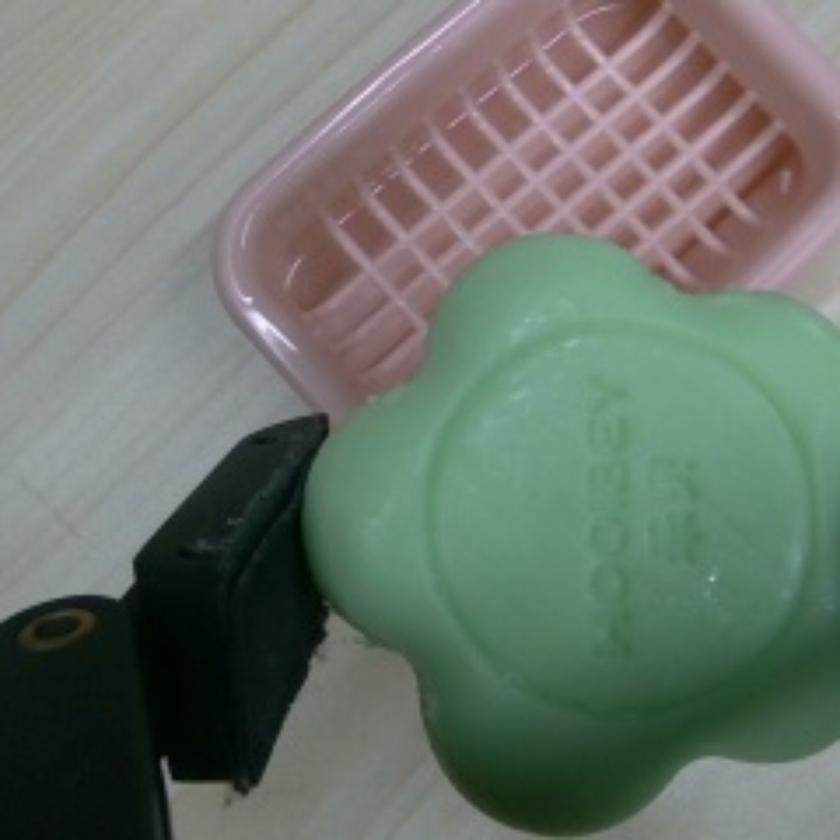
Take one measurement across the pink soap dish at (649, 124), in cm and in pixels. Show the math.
Actual size ≈ 12.7 cm
Edge pixels: (218, 265), (838, 76)
Size in the image = sqrt((838 - 218)^2 + (265 - 76)^2) = 648 px
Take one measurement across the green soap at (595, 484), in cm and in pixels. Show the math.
Actual size ≈ 5.5 cm
Edge pixels: (510, 246), (693, 757)
Size in the image = sqrt((693 - 510)^2 + (757 - 246)^2) = 543 px
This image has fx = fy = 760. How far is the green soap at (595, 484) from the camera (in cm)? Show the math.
Distance from the camera = focal length * actual size / size in the image = 760 * 5.5 / 543 = 7.7 cm
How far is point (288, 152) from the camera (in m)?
0.148
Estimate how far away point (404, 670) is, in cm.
17.1
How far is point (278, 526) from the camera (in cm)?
7.6
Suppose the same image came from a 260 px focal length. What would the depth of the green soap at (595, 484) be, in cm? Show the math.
Distance from the camera = focal length * actual size / size in the image = 260 * 5.5 / 543 = 2.6 cm
